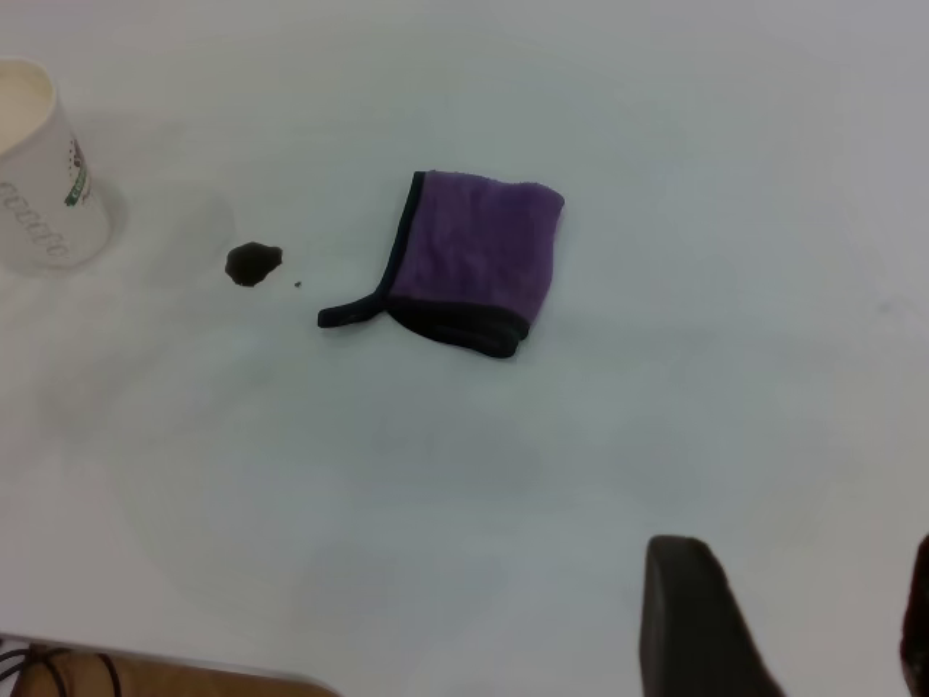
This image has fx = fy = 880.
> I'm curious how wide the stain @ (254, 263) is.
Width-wise, the stain @ (254, 263) comes in at 36 mm.
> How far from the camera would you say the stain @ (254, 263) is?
Measured from the camera, the stain @ (254, 263) is 612 mm away.
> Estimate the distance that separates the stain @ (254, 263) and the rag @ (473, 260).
The distance separating the stain @ (254, 263) and the rag @ (473, 260) is roughly 155 mm.
